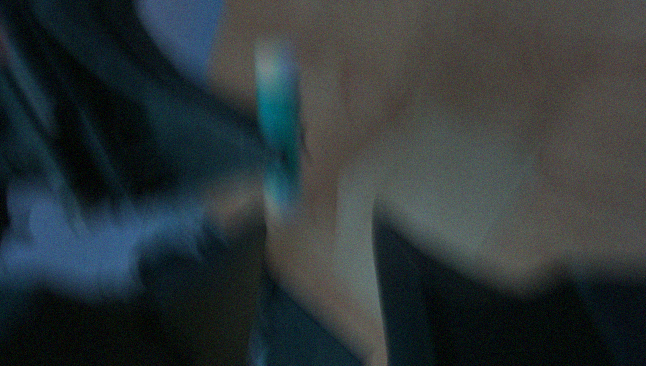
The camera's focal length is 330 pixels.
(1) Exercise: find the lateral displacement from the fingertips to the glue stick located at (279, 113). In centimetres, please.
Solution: 1.1 cm left
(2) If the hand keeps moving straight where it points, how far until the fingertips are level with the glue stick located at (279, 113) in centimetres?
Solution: 2.9 cm
